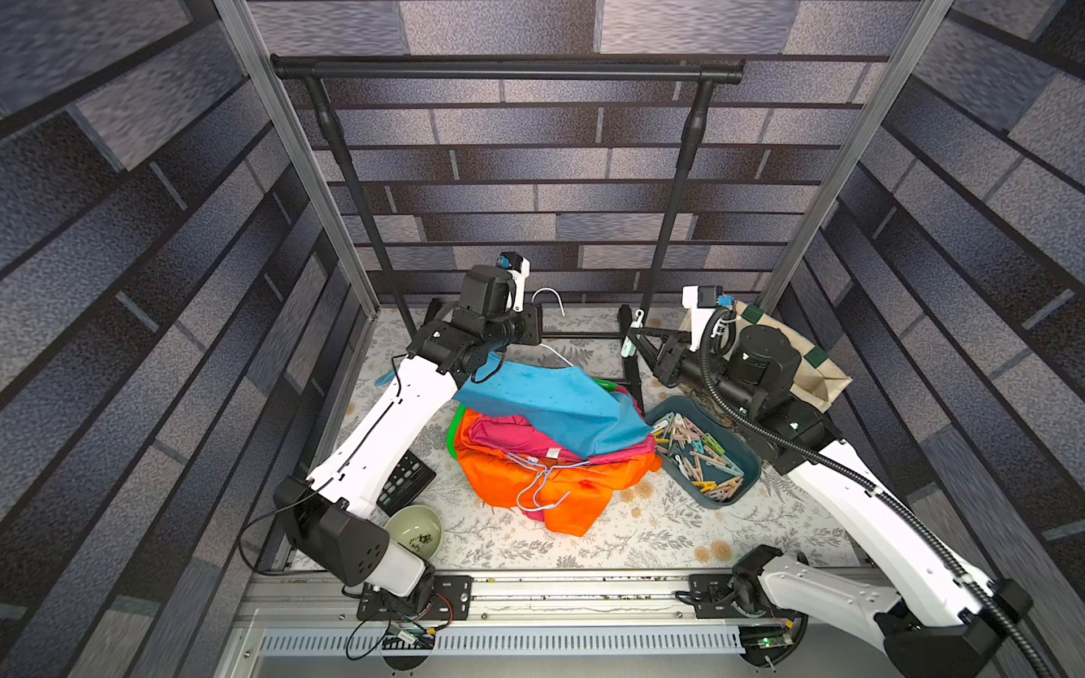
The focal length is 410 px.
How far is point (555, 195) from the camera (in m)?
1.006
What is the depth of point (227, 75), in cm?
71.0
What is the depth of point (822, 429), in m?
0.484
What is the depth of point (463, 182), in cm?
97.7
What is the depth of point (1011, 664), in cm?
60.4
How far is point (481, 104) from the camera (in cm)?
84.7
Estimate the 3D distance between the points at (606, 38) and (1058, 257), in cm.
75.9
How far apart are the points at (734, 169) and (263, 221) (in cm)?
101.7
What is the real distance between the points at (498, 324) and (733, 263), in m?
0.846
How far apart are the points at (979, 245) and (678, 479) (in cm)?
63.9
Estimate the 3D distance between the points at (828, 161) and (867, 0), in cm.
29.6
